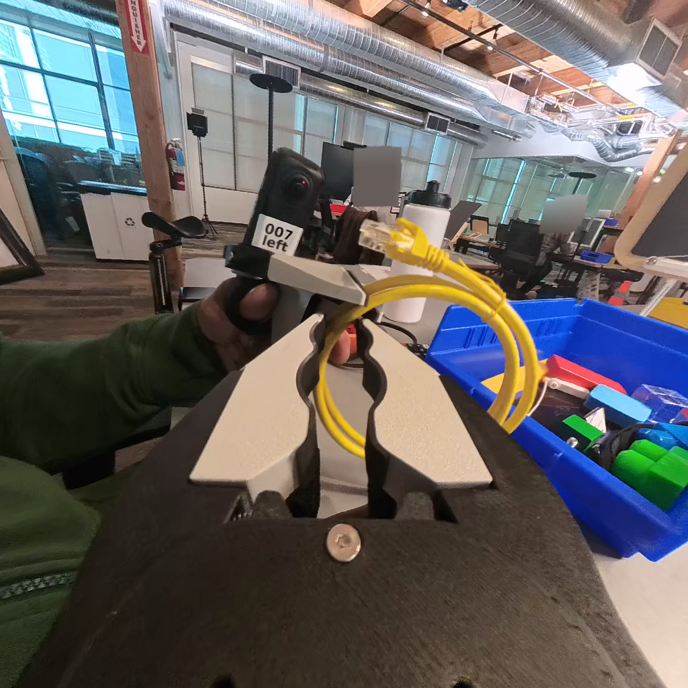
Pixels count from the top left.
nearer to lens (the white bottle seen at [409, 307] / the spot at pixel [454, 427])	the spot at pixel [454, 427]
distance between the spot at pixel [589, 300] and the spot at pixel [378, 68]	582 cm
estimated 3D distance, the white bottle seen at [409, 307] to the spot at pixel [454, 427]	44 cm
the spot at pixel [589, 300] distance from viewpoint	41 cm
